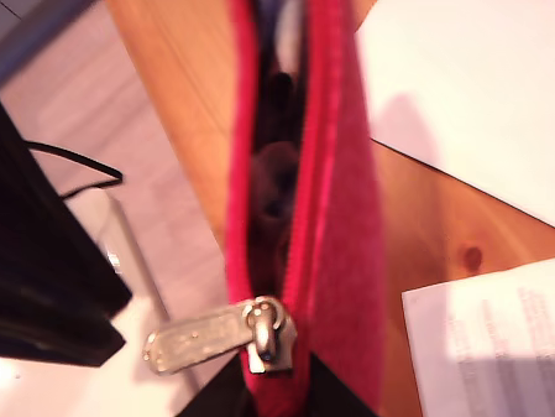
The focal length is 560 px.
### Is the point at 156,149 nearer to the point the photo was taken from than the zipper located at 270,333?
No

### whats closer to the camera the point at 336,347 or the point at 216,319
The point at 216,319

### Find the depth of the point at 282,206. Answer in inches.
About 4.7 inches

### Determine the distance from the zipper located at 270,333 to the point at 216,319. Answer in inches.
About 0.4 inches

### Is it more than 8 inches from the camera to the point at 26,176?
No

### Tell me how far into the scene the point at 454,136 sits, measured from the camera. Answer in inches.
About 15.8 inches

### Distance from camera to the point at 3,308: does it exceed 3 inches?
Yes

